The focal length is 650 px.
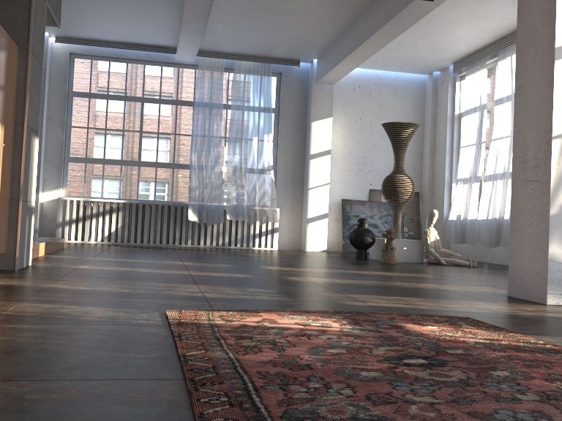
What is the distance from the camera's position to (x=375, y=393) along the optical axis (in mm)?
2029

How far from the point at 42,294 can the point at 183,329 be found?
161 cm

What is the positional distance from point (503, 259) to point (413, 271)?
364 cm

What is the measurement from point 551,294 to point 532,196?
0.81 m

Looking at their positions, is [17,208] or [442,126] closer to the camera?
[17,208]

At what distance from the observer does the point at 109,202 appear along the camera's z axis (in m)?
12.7

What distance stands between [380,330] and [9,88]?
4139 mm

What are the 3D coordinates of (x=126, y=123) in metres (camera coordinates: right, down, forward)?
(-3.09, -1.76, 13.06)

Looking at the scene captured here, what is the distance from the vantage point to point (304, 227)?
1354cm

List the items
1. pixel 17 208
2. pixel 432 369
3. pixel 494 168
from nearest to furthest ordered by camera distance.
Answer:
1. pixel 432 369
2. pixel 17 208
3. pixel 494 168

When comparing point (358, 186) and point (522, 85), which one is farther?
point (358, 186)

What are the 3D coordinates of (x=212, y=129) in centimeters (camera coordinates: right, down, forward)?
(-140, -167, 1324)

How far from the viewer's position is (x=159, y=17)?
36.4 feet

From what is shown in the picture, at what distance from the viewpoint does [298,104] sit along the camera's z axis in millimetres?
13765

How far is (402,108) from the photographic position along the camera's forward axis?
46.6 feet

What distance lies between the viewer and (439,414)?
6.03ft

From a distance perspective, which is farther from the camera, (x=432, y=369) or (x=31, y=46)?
(x=31, y=46)

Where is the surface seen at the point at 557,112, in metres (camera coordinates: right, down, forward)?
(2.16, -0.77, 5.02)

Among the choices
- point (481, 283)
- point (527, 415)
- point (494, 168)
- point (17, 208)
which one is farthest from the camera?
point (494, 168)

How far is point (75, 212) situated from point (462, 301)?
933 cm

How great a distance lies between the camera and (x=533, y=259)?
17.0ft

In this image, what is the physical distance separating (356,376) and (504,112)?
9.96m

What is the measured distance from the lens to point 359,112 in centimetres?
1403
